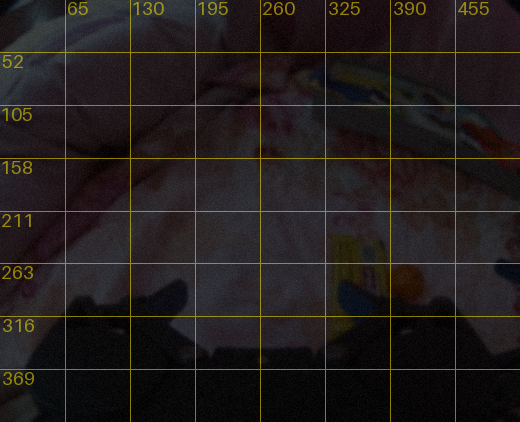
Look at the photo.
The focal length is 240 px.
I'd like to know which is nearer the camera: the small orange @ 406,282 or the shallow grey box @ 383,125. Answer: The small orange.
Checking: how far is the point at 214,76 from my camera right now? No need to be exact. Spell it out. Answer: Thirty-one centimetres.
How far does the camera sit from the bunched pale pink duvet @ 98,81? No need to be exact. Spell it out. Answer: Eighteen centimetres.
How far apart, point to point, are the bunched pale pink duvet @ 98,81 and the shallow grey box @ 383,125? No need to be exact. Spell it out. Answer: Thirty-two centimetres.
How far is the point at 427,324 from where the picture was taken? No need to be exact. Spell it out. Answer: Six centimetres.
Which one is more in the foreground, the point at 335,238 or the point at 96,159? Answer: The point at 335,238.
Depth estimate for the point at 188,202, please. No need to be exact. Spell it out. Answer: Twenty-four centimetres.
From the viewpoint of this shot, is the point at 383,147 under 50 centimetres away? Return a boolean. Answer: True
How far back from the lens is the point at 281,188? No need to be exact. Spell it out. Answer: Twenty-seven centimetres.
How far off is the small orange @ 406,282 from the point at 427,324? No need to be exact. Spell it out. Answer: Thirteen centimetres.
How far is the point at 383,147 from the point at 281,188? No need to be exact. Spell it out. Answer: Fifteen centimetres.
